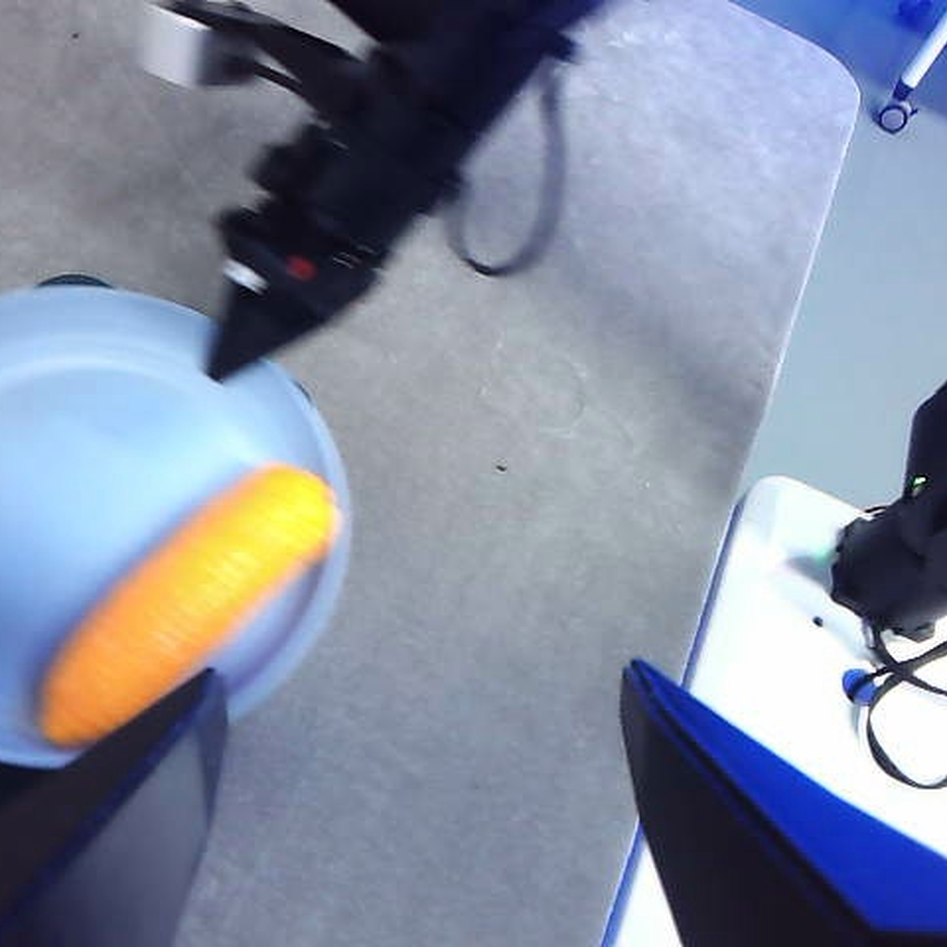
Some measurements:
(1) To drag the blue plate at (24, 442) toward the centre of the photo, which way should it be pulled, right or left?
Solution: right
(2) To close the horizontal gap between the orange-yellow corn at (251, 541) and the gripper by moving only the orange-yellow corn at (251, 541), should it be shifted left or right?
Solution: right
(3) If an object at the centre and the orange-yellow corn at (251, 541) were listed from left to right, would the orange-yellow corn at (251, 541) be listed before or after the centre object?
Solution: before
